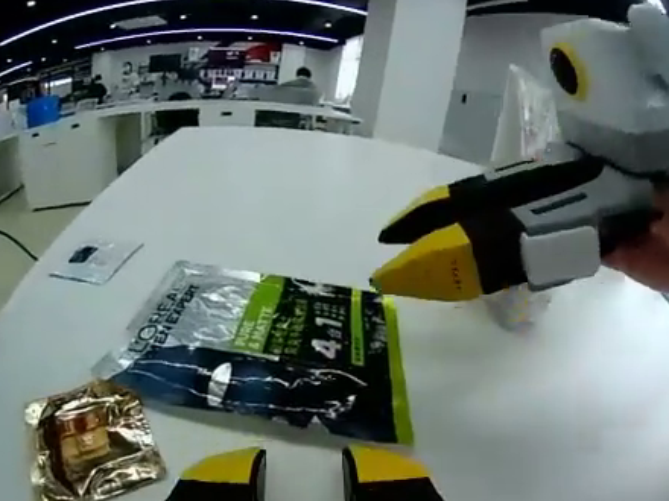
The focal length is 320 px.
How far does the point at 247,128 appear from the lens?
0.92 metres

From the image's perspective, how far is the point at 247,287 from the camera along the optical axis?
0.20m

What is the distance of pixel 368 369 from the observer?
15.9cm

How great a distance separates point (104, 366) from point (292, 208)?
25.6 centimetres

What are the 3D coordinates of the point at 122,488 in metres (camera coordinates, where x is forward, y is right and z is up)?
(0.076, -0.080, -0.088)

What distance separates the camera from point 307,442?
0.12 m

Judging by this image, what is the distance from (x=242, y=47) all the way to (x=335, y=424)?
5598 millimetres

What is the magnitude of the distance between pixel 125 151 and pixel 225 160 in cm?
253.7

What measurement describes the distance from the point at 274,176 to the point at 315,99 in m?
3.12

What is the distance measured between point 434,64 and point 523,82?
9.141 ft

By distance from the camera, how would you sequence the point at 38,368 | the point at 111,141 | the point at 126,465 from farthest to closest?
the point at 111,141
the point at 38,368
the point at 126,465

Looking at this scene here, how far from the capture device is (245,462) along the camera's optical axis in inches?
3.24

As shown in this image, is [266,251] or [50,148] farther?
[50,148]

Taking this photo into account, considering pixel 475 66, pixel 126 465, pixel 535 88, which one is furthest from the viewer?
pixel 475 66

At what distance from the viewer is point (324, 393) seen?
139mm

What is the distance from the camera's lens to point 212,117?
2011 mm

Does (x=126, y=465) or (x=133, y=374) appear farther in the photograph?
(x=133, y=374)

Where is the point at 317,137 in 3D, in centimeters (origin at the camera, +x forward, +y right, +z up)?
(88.5, -4.3, 32.7)

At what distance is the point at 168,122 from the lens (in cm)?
258.8

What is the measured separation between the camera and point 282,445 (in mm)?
114

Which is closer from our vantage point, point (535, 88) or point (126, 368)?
point (126, 368)

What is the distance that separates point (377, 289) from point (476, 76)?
3668 millimetres

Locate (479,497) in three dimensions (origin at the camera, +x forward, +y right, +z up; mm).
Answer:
(102, 70, -106)
